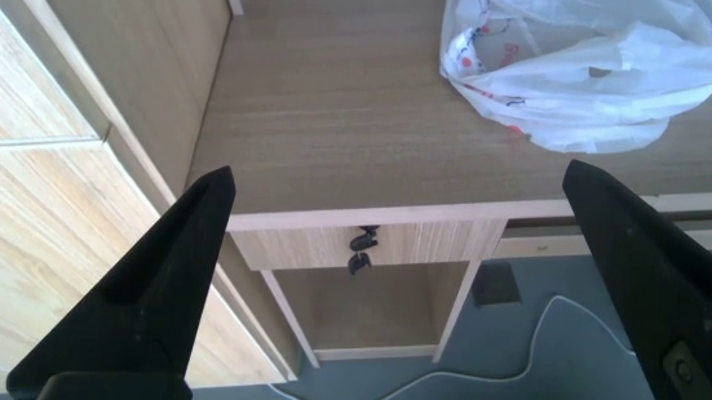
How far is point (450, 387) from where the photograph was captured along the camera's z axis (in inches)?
37.72

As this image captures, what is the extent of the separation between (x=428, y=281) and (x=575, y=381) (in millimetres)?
407

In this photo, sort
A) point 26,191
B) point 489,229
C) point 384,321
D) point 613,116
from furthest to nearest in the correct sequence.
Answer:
point 384,321 > point 489,229 > point 613,116 > point 26,191

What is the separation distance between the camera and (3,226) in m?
0.382

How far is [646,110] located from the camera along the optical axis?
404mm

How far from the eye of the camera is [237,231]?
446 mm

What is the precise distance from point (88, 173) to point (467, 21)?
16.65 inches

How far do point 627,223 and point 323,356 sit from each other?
92.2cm

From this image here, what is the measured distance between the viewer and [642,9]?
47.7 cm

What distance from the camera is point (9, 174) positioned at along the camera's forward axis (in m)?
0.327

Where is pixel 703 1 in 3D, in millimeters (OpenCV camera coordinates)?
(383, -219, 460)

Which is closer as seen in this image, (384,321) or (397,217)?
(397,217)

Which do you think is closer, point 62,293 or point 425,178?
point 425,178

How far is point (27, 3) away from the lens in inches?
9.22

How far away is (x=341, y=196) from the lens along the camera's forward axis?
15.71 inches

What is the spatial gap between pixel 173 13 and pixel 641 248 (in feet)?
1.423

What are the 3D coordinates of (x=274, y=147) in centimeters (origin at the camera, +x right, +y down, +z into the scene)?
(-8.3, -5.3, 43.7)

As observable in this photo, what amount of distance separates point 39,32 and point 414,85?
349 mm

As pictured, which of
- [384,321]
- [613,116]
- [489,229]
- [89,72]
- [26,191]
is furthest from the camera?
[384,321]

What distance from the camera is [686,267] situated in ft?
0.281

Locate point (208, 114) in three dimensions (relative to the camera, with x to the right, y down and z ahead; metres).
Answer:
(-0.163, -0.095, 0.471)

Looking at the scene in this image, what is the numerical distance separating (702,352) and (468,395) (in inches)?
38.61

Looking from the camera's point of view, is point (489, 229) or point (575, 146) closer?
point (575, 146)
